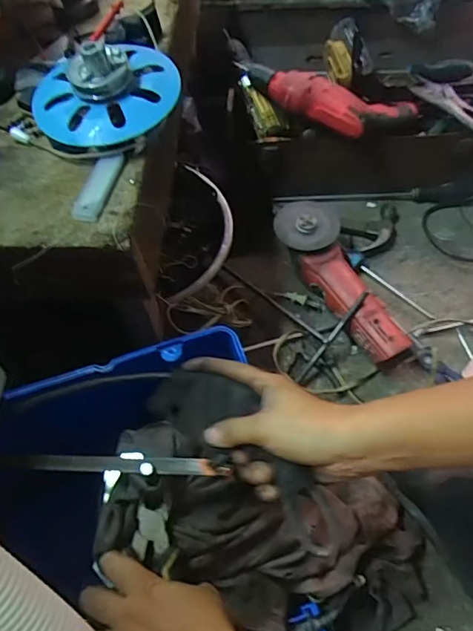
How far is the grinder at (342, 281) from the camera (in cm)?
73.4
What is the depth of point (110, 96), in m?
0.46
